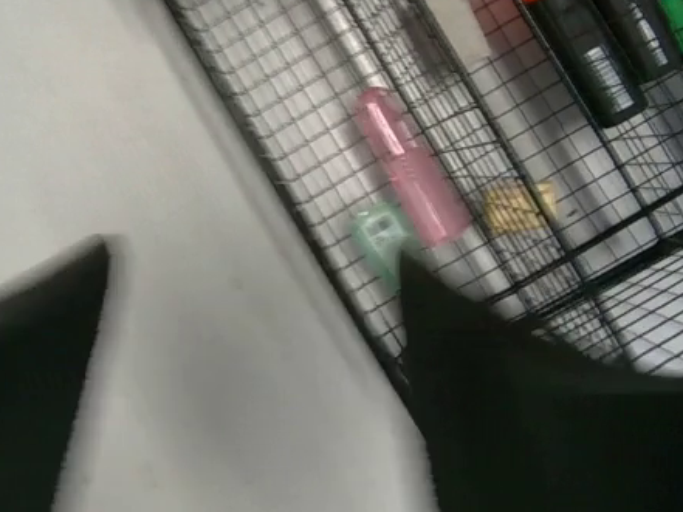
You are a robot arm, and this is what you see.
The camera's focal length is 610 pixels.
- How far in the gripper's pointing direction does the pink case near 429,201 lie beyond the fingertips (metres)? Number only.
= 0.10
- can u tell if the pink case near 429,201 is left or right of gripper
= right
